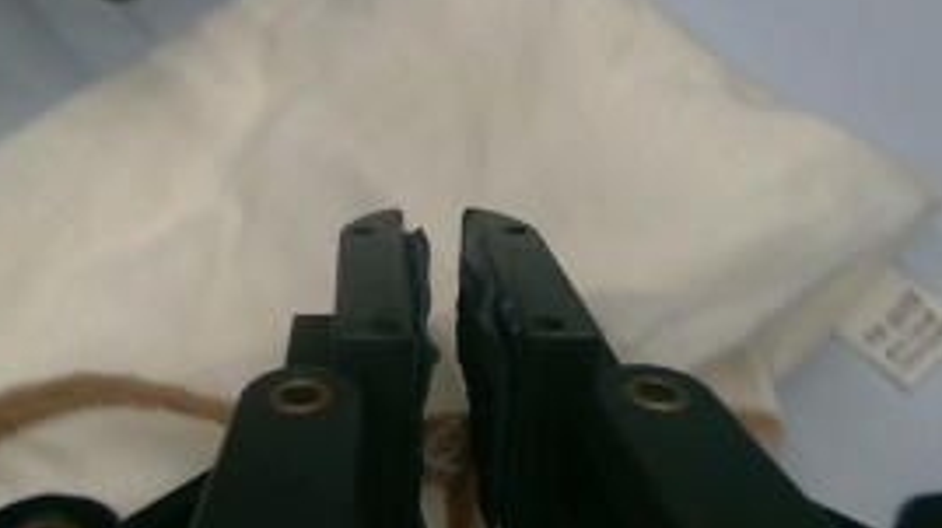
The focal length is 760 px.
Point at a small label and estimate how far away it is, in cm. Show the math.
Pixel: (898, 326)
Opposite edges: (859, 295), (941, 360)
Size in pixels = √((941 - 859)² + (360 - 295)²) = 105 px
Real size ≈ 2.0 cm
Depth = focal length · real size / size in pixels = 760 · 2.0 / 105 = 14.5 cm
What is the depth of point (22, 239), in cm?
15.6
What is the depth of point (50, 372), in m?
0.130
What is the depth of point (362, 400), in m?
0.076
